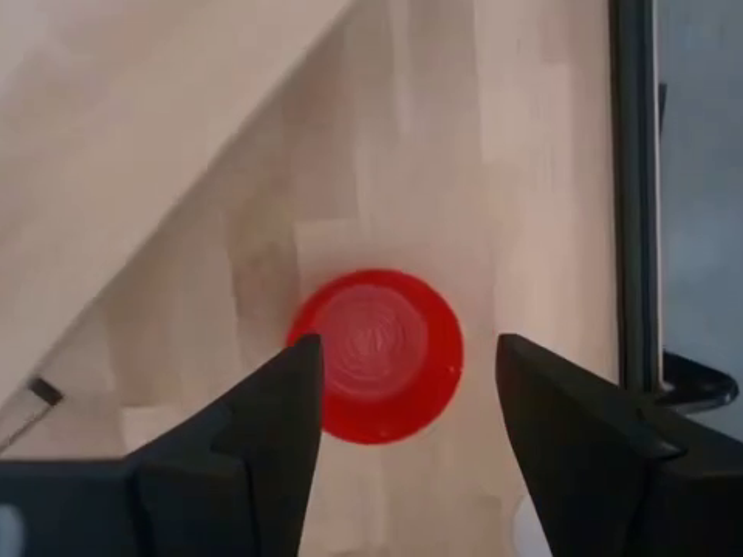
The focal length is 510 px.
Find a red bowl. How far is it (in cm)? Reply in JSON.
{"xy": [384, 324], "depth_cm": 37.1}
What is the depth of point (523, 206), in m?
0.371
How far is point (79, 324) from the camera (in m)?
0.229
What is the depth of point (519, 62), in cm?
35.6
